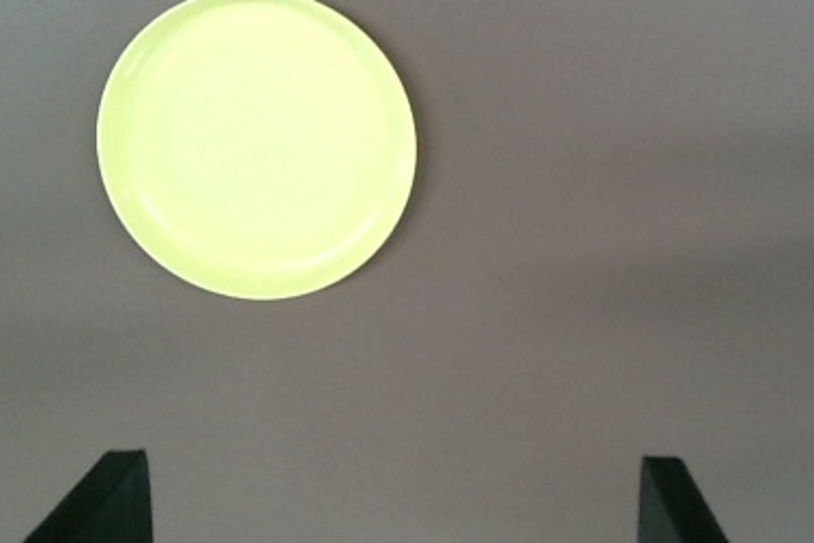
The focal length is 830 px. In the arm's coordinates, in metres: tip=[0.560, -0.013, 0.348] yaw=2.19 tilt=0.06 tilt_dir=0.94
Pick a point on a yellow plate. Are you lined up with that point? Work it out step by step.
Yellow plate: pixel (258, 144)
Where the gripper would land: (423, 171)
Offset right in the picture ~ -0.098 m
Offset up in the picture ~ 0.019 m
Picture right, in the arm's axes = (cos(yaw), sin(yaw)) = (cos(2.19), sin(2.19)) = (-0.580, 0.814)
Picture up, in the arm's axes = (-sin(yaw), cos(yaw)) = (-0.814, -0.580)
Move = offset right * picture right + offset up * picture up = -0.098 * (-0.580, 0.814) + 0.019 * (-0.814, -0.580) = (0.041, -0.091) m
Goal = tip + move = (0.560, -0.013) + (0.041, -0.091) = (0.601, -0.104) m
Length of the move = sqrt(0.041**2 + (-0.091)**2) = 0.100 m
Lined up (within 0.02 m)? 0.100 >= 0.02, so no
